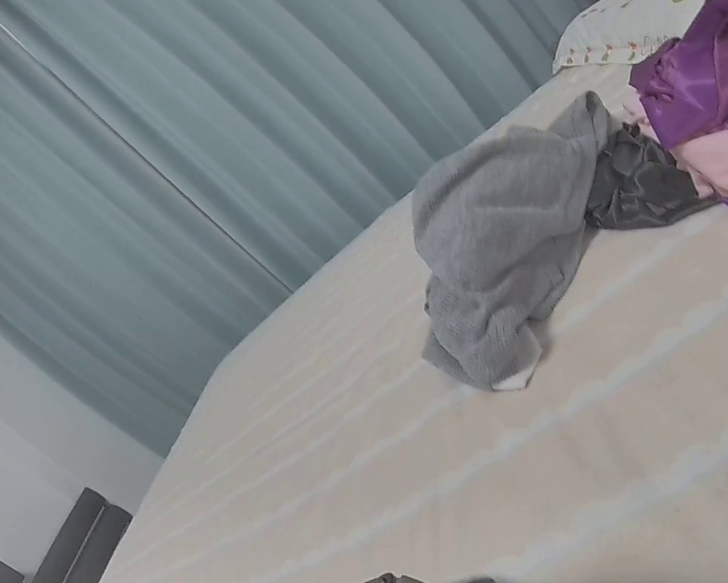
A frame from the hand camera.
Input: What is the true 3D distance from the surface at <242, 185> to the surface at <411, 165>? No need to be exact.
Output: Roughly 0.6 meters.
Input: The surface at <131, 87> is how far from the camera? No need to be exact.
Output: The surface at <131, 87> sits about 1.4 meters away.
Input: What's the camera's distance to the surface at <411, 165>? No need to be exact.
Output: Estimated at 1.4 meters.
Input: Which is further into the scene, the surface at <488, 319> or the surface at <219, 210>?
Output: The more distant is the surface at <219, 210>.
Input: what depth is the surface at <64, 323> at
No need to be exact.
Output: Depth: 1.9 meters.
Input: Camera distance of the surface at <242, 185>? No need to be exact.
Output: Looks like 1.5 meters.
